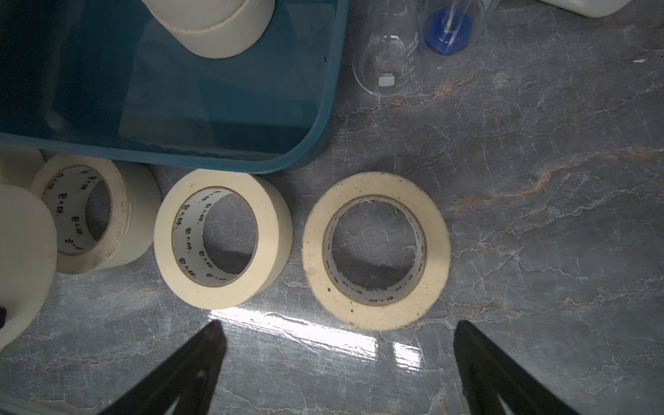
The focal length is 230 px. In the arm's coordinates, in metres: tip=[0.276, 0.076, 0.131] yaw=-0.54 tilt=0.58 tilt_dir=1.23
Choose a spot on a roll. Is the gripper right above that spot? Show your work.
Roll: at (374, 309)
Where the gripper would land: (355, 275)
Gap right in the picture: about 0.017 m
Gap up in the picture: about -0.017 m
Picture right, in the arm's axes = (cos(yaw), sin(yaw)) = (cos(-0.54), sin(-0.54)) = (0.858, -0.514)
Picture up, in the arm's axes = (-sin(yaw), cos(yaw)) = (0.514, 0.858)
Move = gap right * picture right + gap up * picture up = 0.017 * (0.858, -0.514) + (-0.017) * (0.514, 0.858) = (0.006, -0.023) m
Target = tip + move = (0.276, 0.076) + (0.006, -0.023) = (0.282, 0.053) m
Distance to move = sqrt(0.006^2 + (-0.023)^2) = 0.024 m
Lined up (within 0.02 m)? 0.024 >= 0.02, so no
